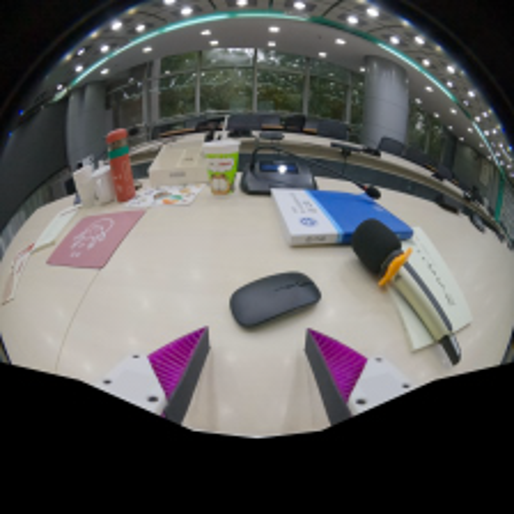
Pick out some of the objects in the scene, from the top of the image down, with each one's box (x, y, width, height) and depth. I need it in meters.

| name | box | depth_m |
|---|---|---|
| black conference device | [229, 126, 23, 12] | 1.459 |
| red bottle | [106, 128, 29, 74] | 0.379 |
| green and white carton | [202, 138, 39, 59] | 0.401 |
| beige box | [149, 140, 60, 48] | 0.548 |
| black conference device | [330, 142, 51, 14] | 1.367 |
| black conference device | [241, 145, 76, 50] | 0.502 |
| white mug | [92, 165, 23, 39] | 0.443 |
| colorful sticker sheet | [126, 184, 78, 25] | 0.493 |
| blue and white book | [271, 188, 142, 58] | 0.363 |
| microphone with black foam | [351, 218, 110, 147] | 0.251 |
| black computer mouse | [229, 273, 92, 55] | 0.221 |

